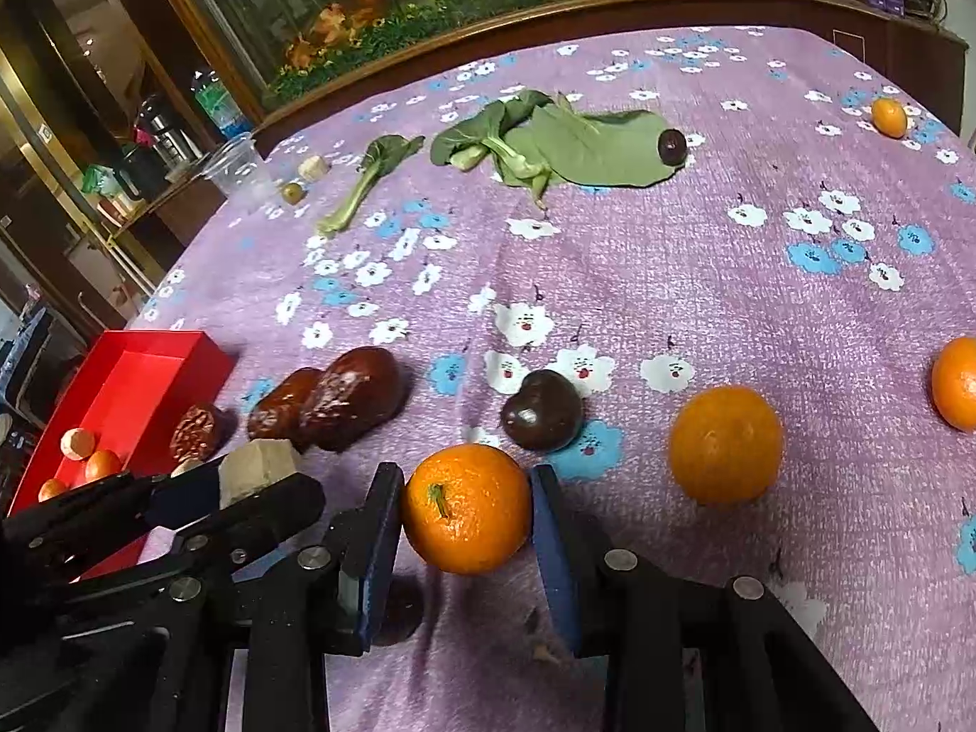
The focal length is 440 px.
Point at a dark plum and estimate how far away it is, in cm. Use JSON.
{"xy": [541, 410], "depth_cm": 14.1}
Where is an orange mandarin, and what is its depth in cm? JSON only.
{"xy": [466, 508], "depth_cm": 10.3}
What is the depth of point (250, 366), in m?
0.258
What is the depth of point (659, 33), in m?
0.390
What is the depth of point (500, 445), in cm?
15.8
